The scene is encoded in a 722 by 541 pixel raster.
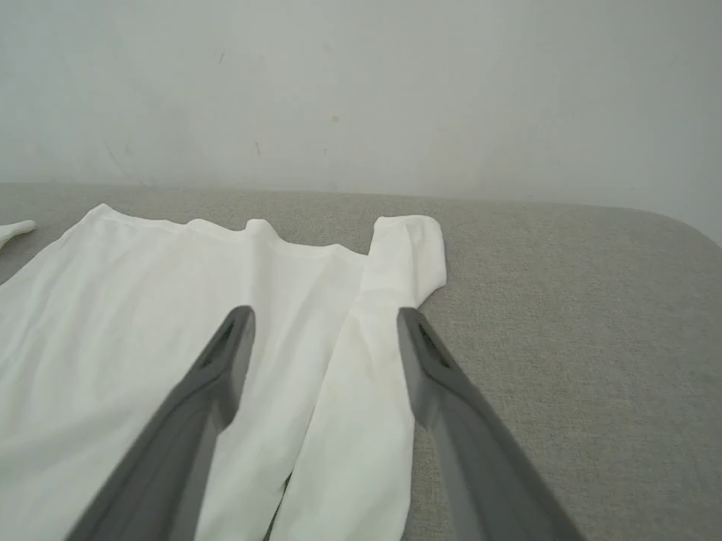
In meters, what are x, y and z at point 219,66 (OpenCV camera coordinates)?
(-0.192, -0.279, 0.486)

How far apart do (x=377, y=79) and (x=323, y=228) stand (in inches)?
9.40

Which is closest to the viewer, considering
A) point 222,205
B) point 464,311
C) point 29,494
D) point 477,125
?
point 29,494

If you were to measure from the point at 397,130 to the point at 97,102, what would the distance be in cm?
46.4

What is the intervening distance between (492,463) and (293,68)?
52.7 centimetres

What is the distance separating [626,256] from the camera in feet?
1.22

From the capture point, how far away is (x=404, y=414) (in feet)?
0.72

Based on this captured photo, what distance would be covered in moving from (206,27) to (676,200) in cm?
70.3

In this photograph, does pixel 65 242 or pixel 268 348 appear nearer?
pixel 268 348

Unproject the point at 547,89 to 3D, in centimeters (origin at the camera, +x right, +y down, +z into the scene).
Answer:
(23.5, -22.8, 48.3)

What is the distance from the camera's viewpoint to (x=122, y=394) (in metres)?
0.23

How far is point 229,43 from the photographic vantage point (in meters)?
0.46

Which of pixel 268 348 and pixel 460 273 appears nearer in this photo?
pixel 268 348

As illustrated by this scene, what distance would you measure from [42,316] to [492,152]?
55.8 centimetres

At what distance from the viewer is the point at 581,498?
0.20 meters

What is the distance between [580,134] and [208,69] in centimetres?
51.2

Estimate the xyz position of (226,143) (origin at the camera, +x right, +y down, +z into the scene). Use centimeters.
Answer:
(-21.1, -19.9, 56.2)

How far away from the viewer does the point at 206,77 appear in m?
0.49

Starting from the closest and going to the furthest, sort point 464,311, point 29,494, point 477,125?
1. point 29,494
2. point 464,311
3. point 477,125

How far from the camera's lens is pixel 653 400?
0.819 ft

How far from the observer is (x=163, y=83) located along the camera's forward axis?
1.657 ft

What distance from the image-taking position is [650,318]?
307 mm
